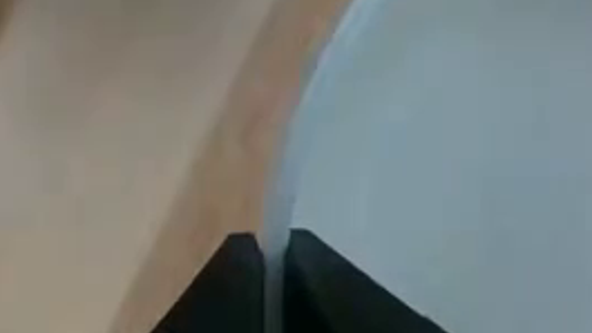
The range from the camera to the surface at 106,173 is 10.5 inches.
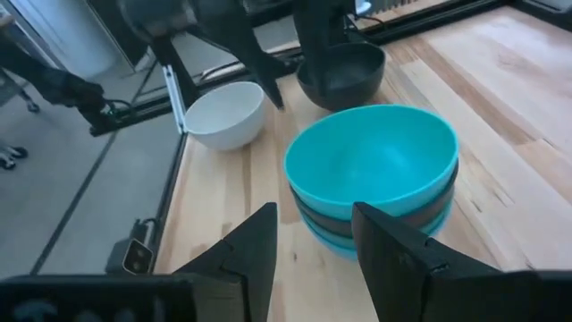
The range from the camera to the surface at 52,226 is 75.2 inches.
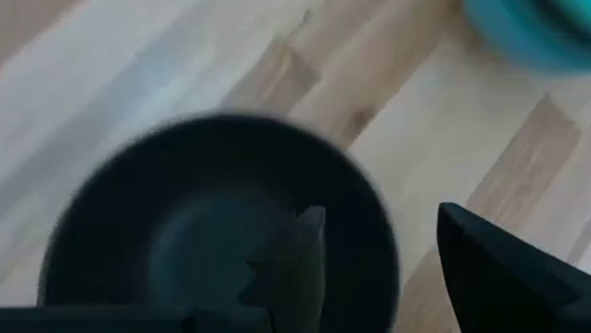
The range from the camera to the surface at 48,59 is 9.9 inches.
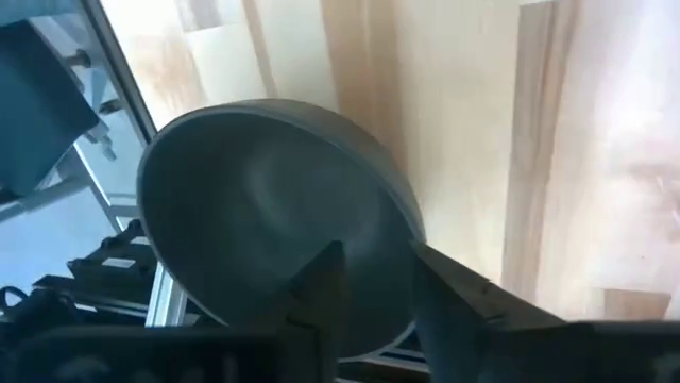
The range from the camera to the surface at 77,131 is 30.1 inches.
